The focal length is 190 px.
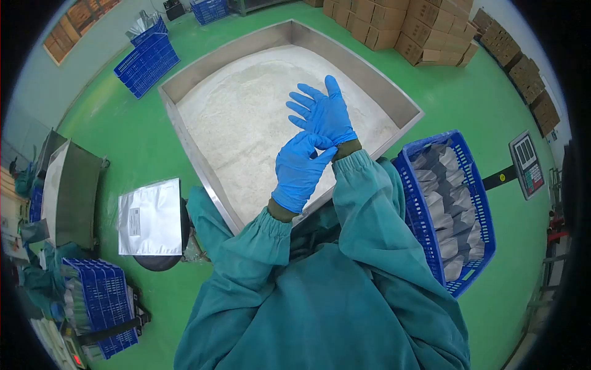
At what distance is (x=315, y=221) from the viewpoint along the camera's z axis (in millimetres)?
496

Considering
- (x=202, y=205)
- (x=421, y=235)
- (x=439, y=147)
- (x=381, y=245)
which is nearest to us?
(x=381, y=245)

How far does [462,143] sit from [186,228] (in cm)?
115.7

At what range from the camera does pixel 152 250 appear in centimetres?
48.5

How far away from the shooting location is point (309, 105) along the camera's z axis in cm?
36.4

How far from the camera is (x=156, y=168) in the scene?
5.349 ft

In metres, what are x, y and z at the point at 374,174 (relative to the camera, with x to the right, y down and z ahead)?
(0.138, -0.024, 0.280)

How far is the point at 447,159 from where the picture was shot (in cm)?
66.2

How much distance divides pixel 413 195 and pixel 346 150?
0.422 metres

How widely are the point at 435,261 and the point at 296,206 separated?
545mm

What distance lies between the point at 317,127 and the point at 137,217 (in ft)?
2.146

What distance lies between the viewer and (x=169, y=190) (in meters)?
0.528

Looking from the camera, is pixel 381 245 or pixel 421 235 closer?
pixel 381 245

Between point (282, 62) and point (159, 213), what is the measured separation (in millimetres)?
748

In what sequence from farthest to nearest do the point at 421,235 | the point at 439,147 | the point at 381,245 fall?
the point at 439,147, the point at 421,235, the point at 381,245

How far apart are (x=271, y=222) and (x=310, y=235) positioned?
236 mm

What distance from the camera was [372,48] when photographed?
56.37 inches

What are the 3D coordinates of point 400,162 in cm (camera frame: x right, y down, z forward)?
(38.8, -9.3, 56.7)

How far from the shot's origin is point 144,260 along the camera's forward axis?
0.497 m

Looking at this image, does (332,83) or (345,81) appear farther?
(345,81)

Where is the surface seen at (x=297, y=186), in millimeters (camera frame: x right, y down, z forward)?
(14, -4, 285)

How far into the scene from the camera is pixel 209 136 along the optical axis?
706mm
